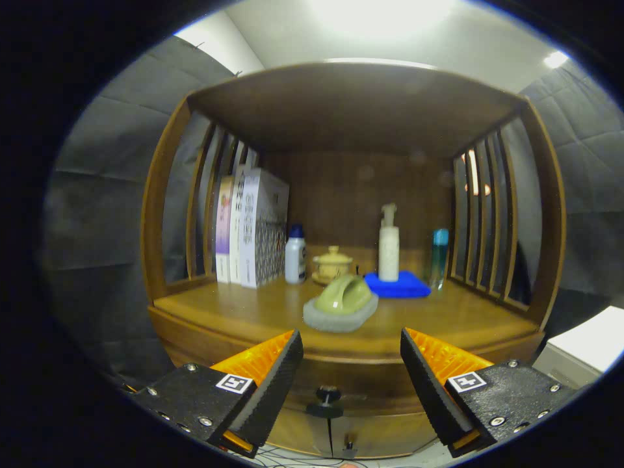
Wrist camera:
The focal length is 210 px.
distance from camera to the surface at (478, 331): 6.6 inches
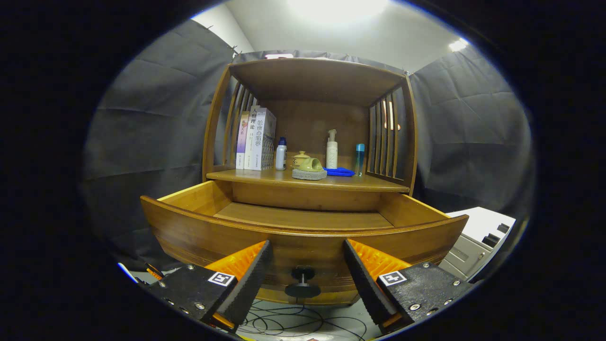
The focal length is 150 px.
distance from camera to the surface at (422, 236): 5.7 inches
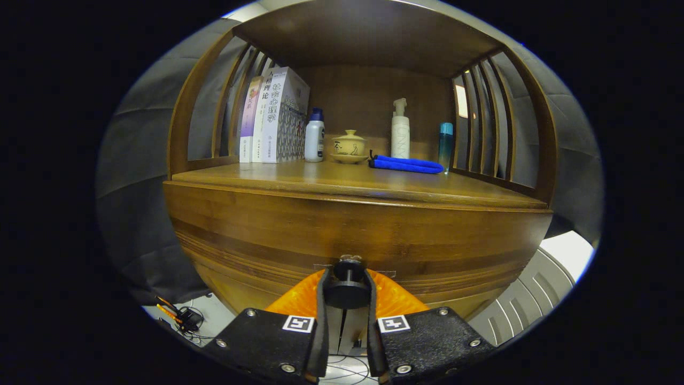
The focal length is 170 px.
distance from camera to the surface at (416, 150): 17.6 inches
